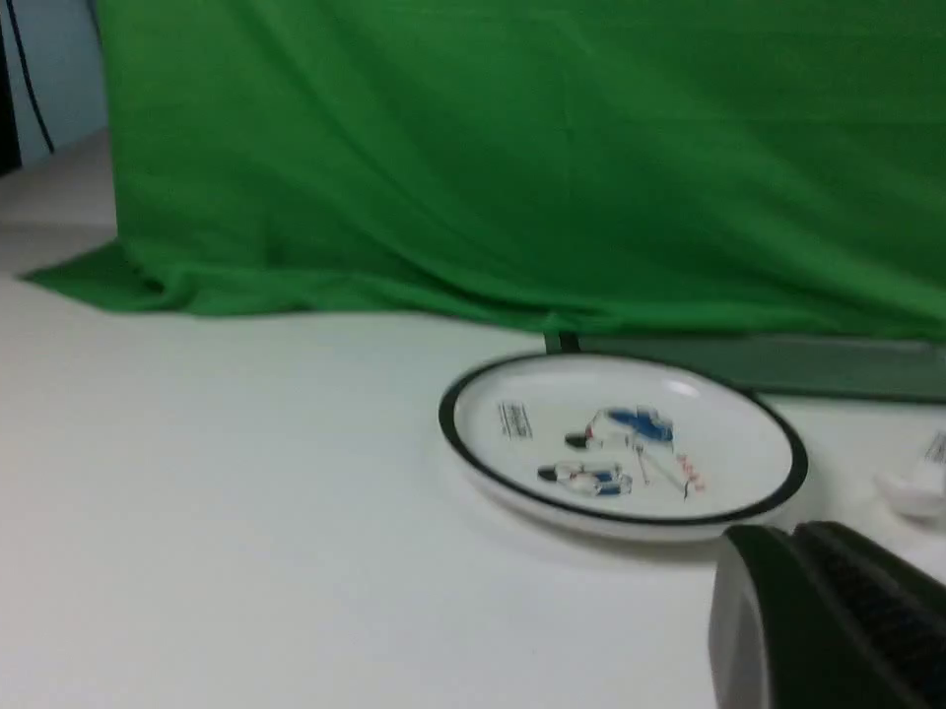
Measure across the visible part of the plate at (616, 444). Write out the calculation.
Actual size ≈ 18.2 cm
Opposite edges: (440, 425), (806, 469)
Size in pixels = √((806 - 440)² + (469 - 425)²) = 369 px
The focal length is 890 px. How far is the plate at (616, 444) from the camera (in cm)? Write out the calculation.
Depth = focal length × actual size / size in pixels = 890 × 18.2 / 369 = 43.9 cm
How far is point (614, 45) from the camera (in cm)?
59.7
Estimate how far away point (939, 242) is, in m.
0.64
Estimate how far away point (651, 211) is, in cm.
63.5
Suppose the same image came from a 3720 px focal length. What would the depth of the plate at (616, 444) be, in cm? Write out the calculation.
Depth = focal length × actual size / size in pixels = 3720 × 18.2 / 369 = 183.5 cm
